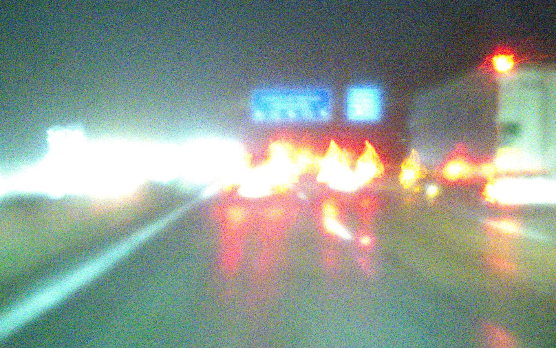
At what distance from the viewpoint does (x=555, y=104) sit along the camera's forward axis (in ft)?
81.6

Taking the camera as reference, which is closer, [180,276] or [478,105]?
[180,276]

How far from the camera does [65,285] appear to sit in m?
11.8

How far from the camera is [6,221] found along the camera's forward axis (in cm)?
1308

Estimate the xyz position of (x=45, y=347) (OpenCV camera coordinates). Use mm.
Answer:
(-1862, 1414, 7994)

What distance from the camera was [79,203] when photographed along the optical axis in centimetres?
1802

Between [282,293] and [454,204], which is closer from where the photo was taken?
[282,293]

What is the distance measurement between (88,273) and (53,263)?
4.02 feet

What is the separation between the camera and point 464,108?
25.2 meters

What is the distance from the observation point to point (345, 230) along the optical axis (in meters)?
20.7

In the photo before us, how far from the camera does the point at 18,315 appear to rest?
376 inches

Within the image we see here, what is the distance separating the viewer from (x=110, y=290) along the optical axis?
1113 centimetres

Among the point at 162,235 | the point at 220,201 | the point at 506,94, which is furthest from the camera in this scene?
the point at 220,201

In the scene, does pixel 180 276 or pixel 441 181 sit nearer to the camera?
pixel 180 276

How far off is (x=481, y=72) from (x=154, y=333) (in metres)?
21.5

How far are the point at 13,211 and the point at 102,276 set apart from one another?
1732mm

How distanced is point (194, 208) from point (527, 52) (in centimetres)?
1086

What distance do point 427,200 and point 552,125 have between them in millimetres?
11060

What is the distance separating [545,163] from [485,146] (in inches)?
61.1

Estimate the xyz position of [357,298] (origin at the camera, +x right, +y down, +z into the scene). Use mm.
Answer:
(892, 1395, 10871)

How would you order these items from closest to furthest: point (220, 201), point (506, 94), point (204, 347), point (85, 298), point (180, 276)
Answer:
point (204, 347)
point (85, 298)
point (180, 276)
point (506, 94)
point (220, 201)

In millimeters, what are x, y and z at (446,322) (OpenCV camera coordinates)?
(1603, 1422, 9362)

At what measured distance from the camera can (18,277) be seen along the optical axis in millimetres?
12599
